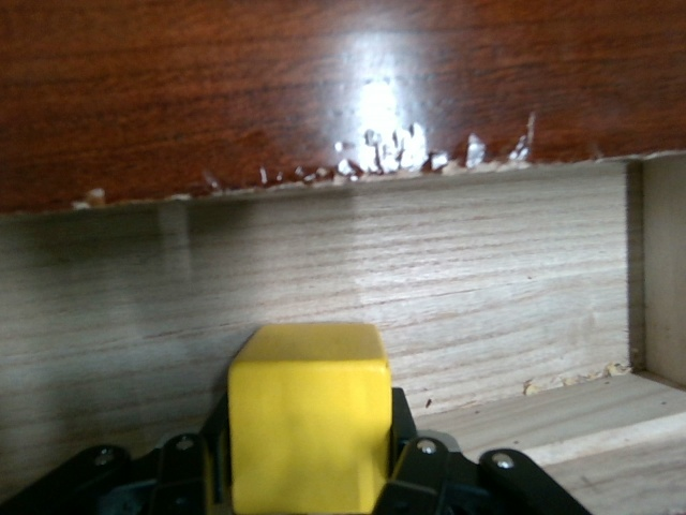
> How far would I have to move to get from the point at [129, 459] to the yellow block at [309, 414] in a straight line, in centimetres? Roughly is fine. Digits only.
5
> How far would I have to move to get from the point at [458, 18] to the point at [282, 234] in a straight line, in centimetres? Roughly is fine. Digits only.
10
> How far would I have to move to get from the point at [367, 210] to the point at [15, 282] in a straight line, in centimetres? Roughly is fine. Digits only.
13
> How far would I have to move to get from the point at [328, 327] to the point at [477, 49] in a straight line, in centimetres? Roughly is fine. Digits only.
11
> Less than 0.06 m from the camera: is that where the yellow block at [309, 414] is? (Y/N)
N
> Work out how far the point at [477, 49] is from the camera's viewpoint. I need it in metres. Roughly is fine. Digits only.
0.09
